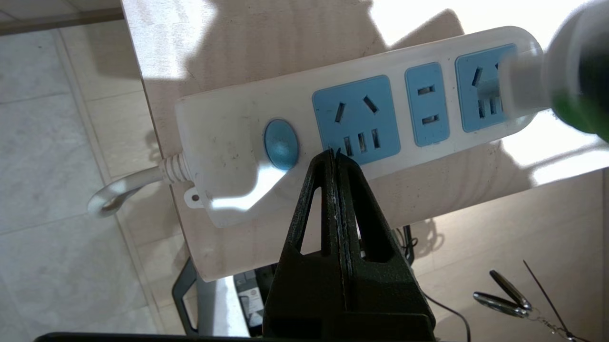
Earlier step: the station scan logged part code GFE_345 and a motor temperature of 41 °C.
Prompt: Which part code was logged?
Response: GFE_345

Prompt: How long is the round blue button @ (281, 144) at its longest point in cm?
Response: 2.0

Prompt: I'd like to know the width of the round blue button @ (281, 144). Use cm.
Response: 1.3

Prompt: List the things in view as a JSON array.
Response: ["power strip", "black gripper", "table", "tiled floor", "white and green object", "white cable", "black cable", "shiny metal object"]

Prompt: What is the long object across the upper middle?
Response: A white power strip

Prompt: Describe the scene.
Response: A black gripper reaches over a white power strip with blue sockets, lying on a light wood-toned table in patchy bright light. A blurry white and green object is at the right edge. Below the table there is a pale tiled floor, with cables and a shiny metal object toward the lower right.

